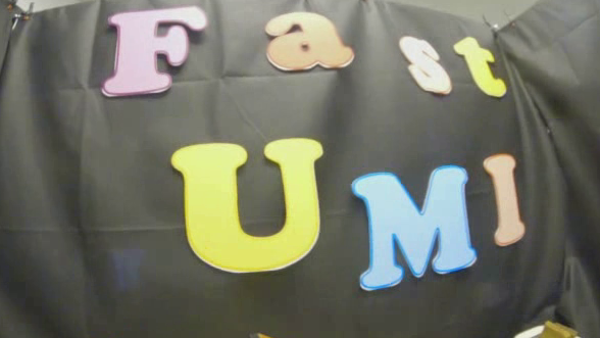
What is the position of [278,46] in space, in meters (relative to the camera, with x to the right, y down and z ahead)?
(-0.042, -0.408, 0.907)

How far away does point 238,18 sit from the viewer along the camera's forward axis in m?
0.922

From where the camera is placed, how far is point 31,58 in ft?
2.278

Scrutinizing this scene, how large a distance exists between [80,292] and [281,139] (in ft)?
2.102

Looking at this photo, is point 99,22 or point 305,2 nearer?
point 99,22

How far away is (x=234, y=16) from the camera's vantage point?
92.2 cm

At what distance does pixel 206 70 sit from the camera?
0.829m

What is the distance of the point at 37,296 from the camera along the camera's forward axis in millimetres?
513

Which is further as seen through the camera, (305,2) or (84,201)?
(305,2)

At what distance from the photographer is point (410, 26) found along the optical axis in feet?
3.595

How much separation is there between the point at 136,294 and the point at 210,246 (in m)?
0.212

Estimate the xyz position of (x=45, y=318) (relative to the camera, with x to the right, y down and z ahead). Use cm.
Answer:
(-55.5, 40.6, 50.6)

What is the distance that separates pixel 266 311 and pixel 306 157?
42.0 cm

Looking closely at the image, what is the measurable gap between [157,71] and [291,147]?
1.400ft

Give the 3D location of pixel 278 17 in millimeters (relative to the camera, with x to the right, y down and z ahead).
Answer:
(-34, -547, 953)

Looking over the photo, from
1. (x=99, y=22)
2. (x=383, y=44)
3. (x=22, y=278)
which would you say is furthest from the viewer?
(x=383, y=44)

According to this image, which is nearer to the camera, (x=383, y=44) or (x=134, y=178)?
(x=134, y=178)

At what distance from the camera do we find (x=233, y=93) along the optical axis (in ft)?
2.700

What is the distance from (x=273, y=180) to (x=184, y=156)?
222mm

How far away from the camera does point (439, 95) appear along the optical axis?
3.270 feet

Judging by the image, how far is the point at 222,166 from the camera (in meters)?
0.739

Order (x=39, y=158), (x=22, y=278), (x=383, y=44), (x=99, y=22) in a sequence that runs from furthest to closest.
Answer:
1. (x=383, y=44)
2. (x=99, y=22)
3. (x=39, y=158)
4. (x=22, y=278)

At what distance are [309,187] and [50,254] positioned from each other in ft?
2.102
